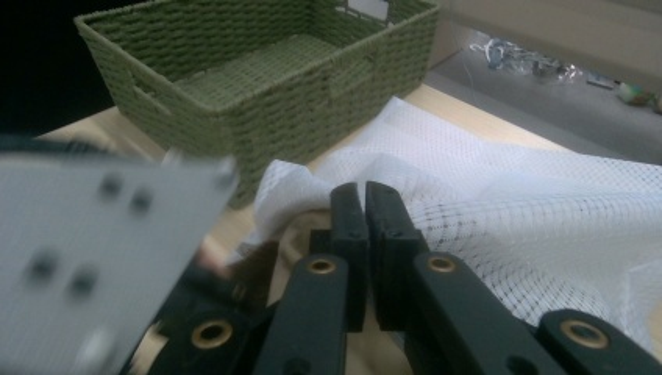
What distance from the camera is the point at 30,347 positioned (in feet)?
0.197

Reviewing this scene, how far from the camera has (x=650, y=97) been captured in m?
1.725

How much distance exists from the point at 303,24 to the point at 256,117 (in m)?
0.393

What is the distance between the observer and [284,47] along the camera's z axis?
0.587 meters

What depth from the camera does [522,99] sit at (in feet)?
5.627

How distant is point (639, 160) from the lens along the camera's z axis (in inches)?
56.94

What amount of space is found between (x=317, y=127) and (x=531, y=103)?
1701 mm

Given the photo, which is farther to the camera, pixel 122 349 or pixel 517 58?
pixel 517 58

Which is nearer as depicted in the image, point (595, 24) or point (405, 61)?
point (405, 61)

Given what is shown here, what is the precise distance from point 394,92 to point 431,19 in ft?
0.346

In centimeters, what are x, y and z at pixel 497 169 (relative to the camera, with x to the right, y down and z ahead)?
(19.9, -2.1, 40.2)

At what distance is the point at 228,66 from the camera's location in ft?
1.762

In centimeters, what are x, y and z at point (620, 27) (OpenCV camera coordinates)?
(101.0, -55.7, 117.4)

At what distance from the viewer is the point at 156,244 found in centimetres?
7.8

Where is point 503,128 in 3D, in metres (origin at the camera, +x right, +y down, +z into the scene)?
(0.238, -0.080, 0.465)

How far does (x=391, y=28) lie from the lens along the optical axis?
39.5 centimetres

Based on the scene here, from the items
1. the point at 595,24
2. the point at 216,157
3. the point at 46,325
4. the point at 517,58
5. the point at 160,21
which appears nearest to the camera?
the point at 46,325

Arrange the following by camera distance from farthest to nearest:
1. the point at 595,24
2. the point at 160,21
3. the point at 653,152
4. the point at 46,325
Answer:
1. the point at 653,152
2. the point at 595,24
3. the point at 160,21
4. the point at 46,325

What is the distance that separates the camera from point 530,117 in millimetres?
1611

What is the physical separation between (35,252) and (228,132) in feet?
0.768

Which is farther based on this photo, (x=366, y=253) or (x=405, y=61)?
(x=405, y=61)

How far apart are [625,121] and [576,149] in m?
0.422

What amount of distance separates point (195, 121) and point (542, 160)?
389 mm
